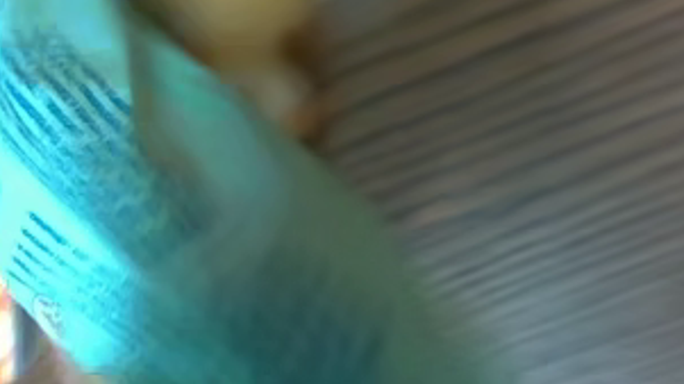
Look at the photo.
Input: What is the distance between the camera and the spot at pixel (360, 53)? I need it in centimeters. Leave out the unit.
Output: 19.0
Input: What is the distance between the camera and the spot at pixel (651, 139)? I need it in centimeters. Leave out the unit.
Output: 19.9
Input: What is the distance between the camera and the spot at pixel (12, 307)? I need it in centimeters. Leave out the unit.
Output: 18.5
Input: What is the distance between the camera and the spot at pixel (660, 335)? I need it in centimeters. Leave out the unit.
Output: 22.2
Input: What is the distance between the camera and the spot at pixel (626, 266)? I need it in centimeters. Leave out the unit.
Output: 21.3
